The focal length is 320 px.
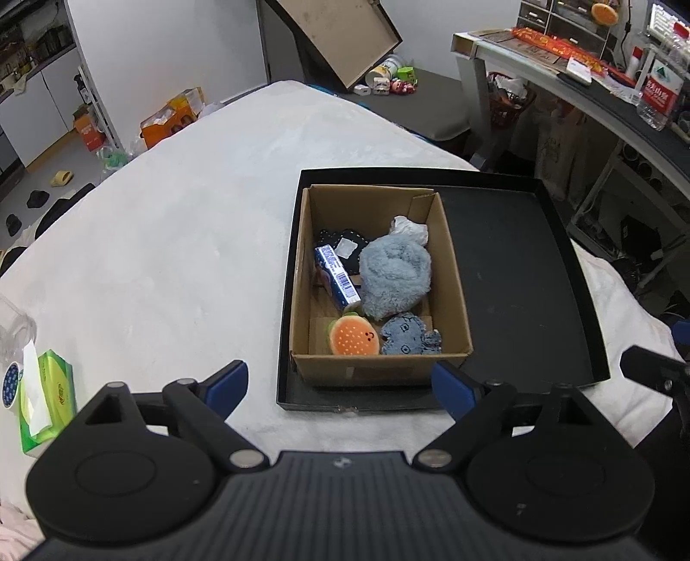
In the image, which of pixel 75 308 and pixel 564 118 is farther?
pixel 564 118

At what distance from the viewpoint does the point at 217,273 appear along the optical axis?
0.395 metres

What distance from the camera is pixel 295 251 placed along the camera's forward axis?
0.388 metres

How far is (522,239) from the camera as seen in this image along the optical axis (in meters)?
0.413

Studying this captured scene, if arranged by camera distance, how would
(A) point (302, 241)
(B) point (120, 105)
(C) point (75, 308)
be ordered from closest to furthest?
(A) point (302, 241) → (C) point (75, 308) → (B) point (120, 105)

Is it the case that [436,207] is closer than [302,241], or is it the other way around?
[302,241]

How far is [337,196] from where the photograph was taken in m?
0.346

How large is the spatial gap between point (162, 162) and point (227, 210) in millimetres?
259

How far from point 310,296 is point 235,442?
28.9 centimetres

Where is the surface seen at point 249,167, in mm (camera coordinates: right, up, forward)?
(-159, 210, 517)

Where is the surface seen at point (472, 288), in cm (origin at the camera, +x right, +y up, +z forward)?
(16.5, -0.1, 37.5)

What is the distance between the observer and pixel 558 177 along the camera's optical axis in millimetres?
616

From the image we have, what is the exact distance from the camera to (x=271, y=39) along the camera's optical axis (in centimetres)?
122.5

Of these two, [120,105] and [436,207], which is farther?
[120,105]

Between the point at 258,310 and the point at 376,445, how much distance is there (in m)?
0.198

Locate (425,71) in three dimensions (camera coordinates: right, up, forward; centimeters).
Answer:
(27.7, 69.3, 83.3)

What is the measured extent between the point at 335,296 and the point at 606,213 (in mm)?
830

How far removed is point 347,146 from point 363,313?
1.121 feet

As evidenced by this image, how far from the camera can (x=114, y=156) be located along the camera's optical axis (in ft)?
3.619

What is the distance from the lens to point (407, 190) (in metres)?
0.334

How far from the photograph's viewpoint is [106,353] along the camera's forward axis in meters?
0.334

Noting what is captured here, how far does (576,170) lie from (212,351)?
0.835 meters

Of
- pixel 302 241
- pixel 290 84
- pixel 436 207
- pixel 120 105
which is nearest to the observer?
pixel 302 241
